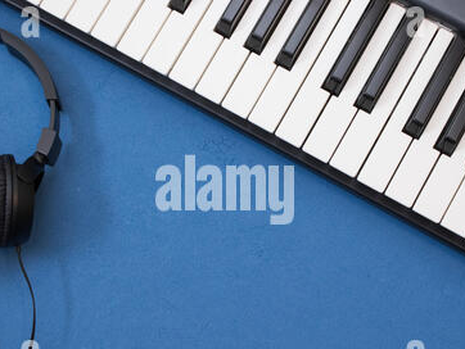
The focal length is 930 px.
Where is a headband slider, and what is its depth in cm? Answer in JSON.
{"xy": [49, 145], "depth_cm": 71.3}
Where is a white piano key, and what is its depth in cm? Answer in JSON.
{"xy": [432, 132], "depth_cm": 70.5}
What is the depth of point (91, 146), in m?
0.76
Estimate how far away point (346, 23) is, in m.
0.70
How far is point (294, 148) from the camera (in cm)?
72.7
